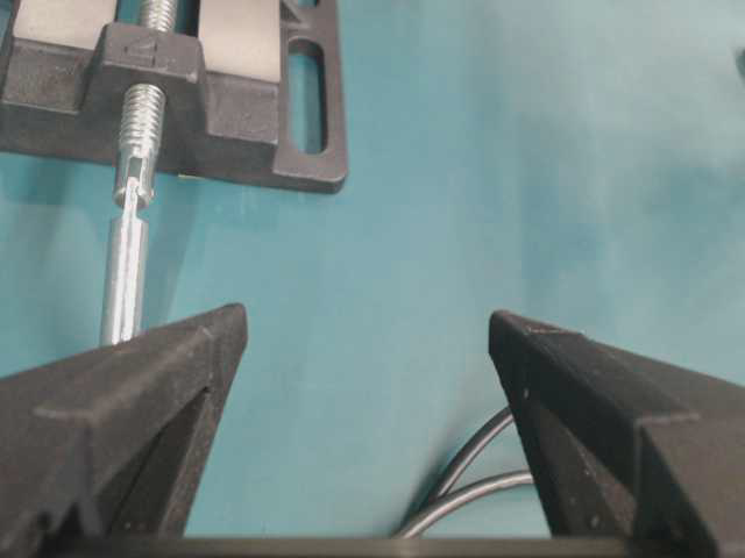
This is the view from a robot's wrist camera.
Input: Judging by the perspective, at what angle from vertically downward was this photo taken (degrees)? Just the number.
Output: 36
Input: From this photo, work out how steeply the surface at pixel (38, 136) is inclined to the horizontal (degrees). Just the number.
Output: 86
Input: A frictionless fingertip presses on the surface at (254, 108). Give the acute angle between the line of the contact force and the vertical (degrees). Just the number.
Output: 4
